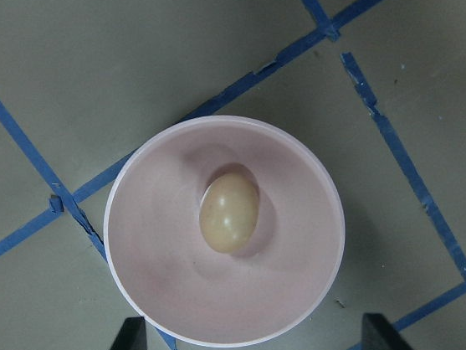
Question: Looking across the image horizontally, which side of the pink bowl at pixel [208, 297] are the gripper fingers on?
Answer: Right

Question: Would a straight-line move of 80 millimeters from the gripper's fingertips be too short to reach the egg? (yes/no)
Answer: Yes

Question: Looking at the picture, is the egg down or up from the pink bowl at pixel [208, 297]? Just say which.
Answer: Up

